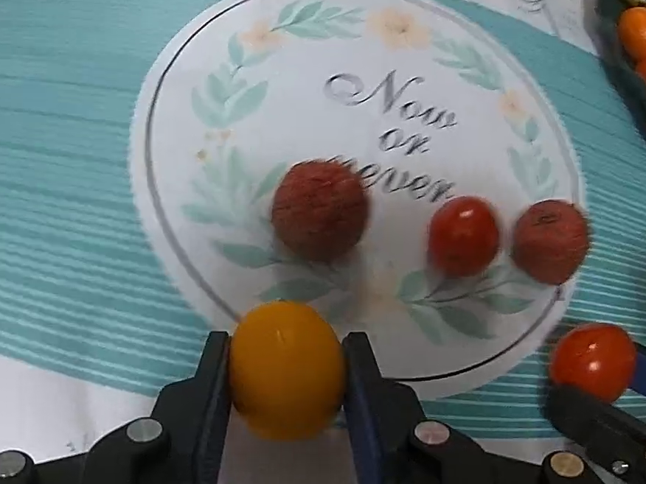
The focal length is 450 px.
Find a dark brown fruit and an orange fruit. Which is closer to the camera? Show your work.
Dark brown fruit: pixel (320, 211), depth: about 13.0 cm
Orange fruit: pixel (286, 379), depth: about 10.1 cm
Comparison: 10.1 < 13.0
Answer: orange fruit
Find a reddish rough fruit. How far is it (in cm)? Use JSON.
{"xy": [551, 241], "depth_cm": 14.1}
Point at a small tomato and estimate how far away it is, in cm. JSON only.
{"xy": [464, 236], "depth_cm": 13.9}
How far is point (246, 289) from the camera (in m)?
0.144
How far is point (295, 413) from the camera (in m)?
0.102
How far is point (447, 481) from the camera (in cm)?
6.2
